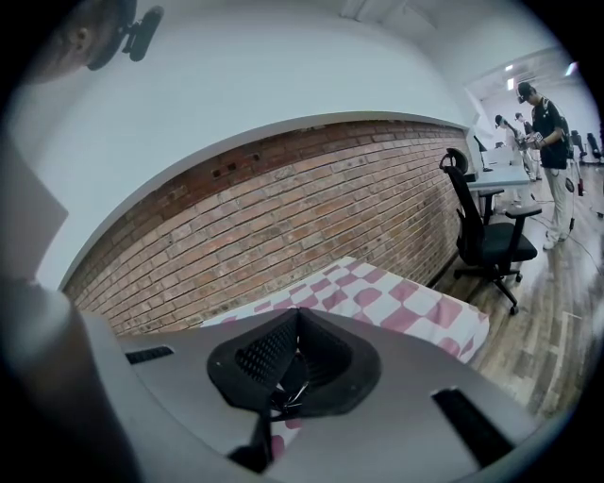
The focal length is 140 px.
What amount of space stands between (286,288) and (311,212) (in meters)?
0.383

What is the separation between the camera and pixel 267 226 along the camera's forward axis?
630 mm

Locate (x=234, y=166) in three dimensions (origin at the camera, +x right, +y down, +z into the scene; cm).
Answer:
(-30.6, -32.8, 56.8)

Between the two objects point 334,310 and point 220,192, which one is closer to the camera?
point 334,310

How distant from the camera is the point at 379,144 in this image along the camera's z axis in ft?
2.414

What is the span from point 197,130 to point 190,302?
0.769m

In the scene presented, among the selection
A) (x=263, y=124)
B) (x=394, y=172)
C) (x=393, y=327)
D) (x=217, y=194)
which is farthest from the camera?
(x=394, y=172)

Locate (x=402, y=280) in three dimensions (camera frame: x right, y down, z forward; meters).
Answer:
(0.313, 0.131, 0.383)

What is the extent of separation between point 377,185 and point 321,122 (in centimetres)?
46.2

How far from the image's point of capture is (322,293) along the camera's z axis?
508 mm

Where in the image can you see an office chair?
[486,237]

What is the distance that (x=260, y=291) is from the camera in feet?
2.126

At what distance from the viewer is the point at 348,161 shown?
695 millimetres

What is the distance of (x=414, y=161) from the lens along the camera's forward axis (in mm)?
823

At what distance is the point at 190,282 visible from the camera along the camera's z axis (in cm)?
56.3

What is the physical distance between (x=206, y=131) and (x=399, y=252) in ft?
3.967

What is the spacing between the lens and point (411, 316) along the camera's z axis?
0.262 meters

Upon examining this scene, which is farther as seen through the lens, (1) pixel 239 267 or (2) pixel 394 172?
(2) pixel 394 172
